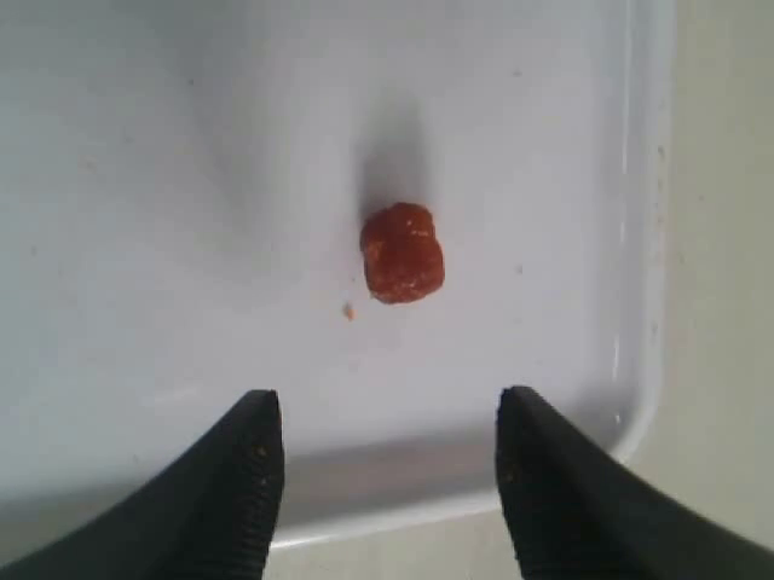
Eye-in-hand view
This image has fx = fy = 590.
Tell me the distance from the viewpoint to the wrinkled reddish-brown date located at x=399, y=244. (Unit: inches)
The z-distance from the camera to the wrinkled reddish-brown date located at x=399, y=244 is 5.5 inches.
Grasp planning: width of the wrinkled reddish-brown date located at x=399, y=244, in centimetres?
The real width of the wrinkled reddish-brown date located at x=399, y=244 is roughly 1.8 centimetres.
